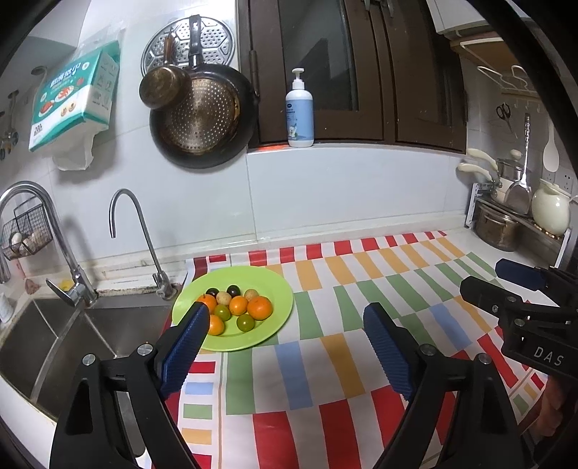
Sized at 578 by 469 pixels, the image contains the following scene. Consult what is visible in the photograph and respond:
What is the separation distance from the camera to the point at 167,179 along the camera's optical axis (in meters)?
0.422

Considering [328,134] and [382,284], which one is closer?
[382,284]

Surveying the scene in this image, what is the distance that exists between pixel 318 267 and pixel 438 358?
16.67 inches

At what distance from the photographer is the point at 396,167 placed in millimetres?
494

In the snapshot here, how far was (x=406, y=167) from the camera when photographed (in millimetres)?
499

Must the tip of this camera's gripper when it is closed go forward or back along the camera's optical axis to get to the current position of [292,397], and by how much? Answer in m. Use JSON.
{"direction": "forward", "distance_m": 0.096}

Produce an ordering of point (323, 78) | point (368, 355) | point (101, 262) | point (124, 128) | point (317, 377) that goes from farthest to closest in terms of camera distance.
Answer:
point (101, 262) → point (323, 78) → point (124, 128) → point (368, 355) → point (317, 377)

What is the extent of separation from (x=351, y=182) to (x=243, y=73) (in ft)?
1.209

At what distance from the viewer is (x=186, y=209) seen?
0.462m

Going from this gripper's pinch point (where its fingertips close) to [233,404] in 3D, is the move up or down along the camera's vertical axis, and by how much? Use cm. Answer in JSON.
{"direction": "down", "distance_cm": 16.4}

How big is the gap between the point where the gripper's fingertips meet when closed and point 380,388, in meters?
0.211

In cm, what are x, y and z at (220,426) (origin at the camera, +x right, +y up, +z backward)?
(-7.9, -21.7, -18.9)

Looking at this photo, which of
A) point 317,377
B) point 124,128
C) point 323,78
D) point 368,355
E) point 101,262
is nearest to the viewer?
point 317,377

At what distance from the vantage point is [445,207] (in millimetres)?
578

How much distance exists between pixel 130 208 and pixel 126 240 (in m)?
0.090

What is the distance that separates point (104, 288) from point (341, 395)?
0.616 m

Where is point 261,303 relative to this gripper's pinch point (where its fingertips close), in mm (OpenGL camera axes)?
(-40, -58, -209)

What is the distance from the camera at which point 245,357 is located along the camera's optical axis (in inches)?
11.27

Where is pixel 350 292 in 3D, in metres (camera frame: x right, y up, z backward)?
(0.120, -0.089, -0.400)

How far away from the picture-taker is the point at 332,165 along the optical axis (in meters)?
0.472

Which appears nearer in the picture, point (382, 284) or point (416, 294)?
point (416, 294)

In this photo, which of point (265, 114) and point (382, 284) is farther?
point (265, 114)

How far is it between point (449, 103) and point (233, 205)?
0.780m

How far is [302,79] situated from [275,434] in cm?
67.7

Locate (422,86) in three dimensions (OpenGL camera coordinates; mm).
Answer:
(415, 483, -450)

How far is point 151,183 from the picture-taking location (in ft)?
1.372

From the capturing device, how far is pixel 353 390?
0.743ft
